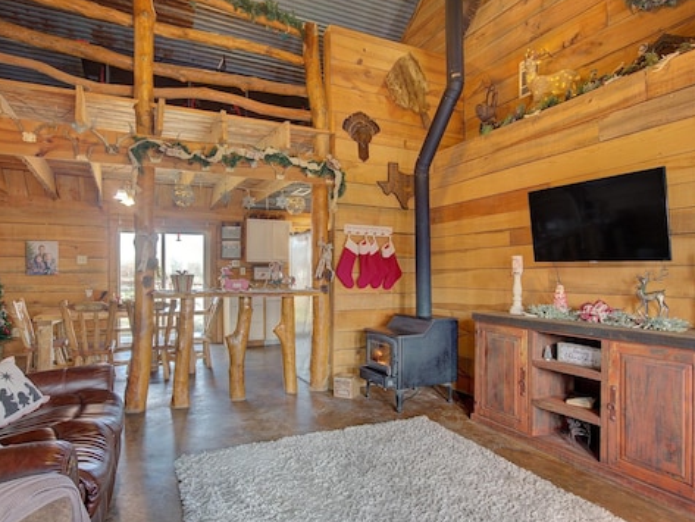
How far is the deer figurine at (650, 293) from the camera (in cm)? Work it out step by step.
Edges: (648, 271), (648, 316)
True span ≈ 29.6 cm
Span in the image = 316 - 271 = 45 px
Focal length ≈ 420 px
Distance = focal length * true span / span in the image = 420 * 29.6 / 45 = 276.3 cm
